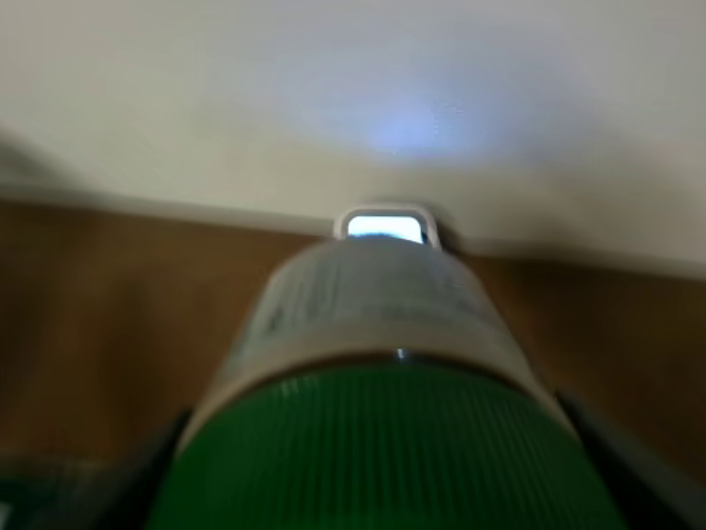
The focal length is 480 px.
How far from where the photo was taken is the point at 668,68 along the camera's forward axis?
0.272 m

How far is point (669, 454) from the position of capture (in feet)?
1.183

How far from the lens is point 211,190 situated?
0.504m

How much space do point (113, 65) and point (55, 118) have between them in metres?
0.126

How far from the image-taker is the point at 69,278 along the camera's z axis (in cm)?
52.7

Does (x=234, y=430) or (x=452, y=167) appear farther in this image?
(x=452, y=167)

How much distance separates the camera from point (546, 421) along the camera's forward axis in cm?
6.2

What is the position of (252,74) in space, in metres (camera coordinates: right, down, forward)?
(-0.074, -0.141, 0.353)

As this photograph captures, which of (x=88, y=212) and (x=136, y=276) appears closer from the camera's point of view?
(x=136, y=276)

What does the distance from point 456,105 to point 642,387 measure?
0.911 ft

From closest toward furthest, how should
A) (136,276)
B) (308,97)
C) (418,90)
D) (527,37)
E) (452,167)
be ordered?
(527,37)
(418,90)
(308,97)
(452,167)
(136,276)

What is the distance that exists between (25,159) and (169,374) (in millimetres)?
308

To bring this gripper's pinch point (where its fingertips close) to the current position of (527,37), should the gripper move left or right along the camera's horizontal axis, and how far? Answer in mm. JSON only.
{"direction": "right", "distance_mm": 101}

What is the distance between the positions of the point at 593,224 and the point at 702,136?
11.5 cm

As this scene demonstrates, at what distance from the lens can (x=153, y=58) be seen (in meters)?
0.363

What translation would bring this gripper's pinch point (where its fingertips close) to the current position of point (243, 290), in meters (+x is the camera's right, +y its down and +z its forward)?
(-0.113, -0.008, 0.393)

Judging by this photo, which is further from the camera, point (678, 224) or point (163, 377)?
point (163, 377)

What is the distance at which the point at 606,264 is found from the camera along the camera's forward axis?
44.6 cm

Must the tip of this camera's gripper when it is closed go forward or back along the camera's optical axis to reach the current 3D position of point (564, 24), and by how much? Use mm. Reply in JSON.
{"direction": "forward", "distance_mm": 170}

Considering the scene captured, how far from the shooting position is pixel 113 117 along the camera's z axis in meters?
0.438

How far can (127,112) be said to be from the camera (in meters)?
0.427

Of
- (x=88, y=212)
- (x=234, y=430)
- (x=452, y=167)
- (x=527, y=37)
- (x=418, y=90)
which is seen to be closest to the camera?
(x=234, y=430)

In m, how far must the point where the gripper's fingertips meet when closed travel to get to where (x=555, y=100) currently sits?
0.287

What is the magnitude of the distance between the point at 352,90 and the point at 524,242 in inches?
8.72

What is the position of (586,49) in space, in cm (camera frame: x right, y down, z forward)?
(13.7, -12.7, 27.4)

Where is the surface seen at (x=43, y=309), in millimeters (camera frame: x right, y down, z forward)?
(-329, 48, 512)

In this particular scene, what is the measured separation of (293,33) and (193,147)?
17.7 cm
